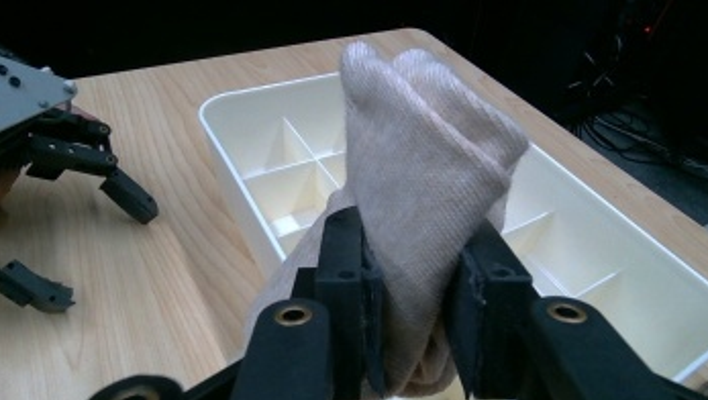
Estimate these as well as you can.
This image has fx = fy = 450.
Input: Tell me which of the surface at column 368, row 147 and the surface at column 647, row 278 is more distant from the lens.
Output: The surface at column 647, row 278
Input: Tell me which of the surface at column 319, row 80 and the surface at column 433, row 194 is more distant from the lens.
Output: The surface at column 319, row 80
Input: Tell me which of the surface at column 298, row 315 and the surface at column 611, row 7 is more distant from the lens.
Output: The surface at column 611, row 7
